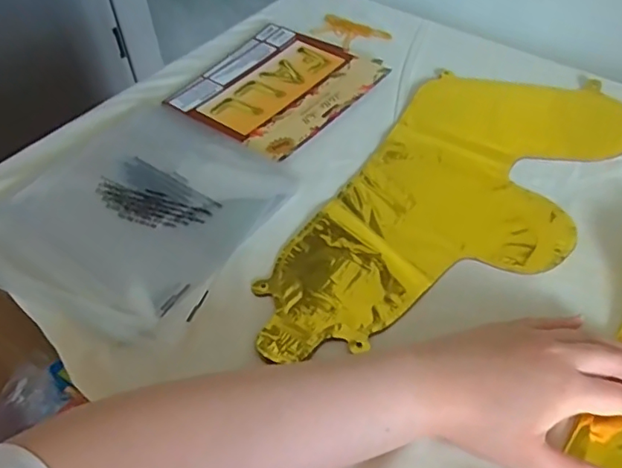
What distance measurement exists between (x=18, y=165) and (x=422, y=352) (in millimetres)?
440

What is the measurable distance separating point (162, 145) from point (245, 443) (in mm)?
335

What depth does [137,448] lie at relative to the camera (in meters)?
0.306

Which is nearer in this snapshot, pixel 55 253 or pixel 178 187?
pixel 55 253

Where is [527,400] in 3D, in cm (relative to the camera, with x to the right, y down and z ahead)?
(13.1, 10.0, 33.9)

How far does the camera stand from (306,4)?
78.8 centimetres

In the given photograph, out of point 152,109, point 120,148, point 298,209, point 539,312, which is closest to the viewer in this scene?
point 539,312

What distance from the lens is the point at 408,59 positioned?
655 millimetres

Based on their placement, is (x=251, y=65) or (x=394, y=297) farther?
(x=251, y=65)

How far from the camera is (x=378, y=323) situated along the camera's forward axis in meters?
0.421

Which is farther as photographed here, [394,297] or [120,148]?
[120,148]

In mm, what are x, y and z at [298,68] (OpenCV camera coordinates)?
(-14, -190, 647)

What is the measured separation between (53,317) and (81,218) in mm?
91

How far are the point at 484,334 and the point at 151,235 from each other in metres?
0.278

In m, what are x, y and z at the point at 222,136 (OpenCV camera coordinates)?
(-0.090, -0.099, 0.567)

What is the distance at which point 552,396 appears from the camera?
0.338 metres

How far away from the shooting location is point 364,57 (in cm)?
65.4

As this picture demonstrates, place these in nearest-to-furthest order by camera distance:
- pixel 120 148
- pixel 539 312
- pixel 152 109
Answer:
pixel 539 312 → pixel 120 148 → pixel 152 109

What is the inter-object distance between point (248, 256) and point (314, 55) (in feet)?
1.012

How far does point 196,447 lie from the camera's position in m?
0.314

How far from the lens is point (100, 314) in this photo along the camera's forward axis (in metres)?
0.428

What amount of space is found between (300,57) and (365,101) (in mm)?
115

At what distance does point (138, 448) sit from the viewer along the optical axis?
1.002ft
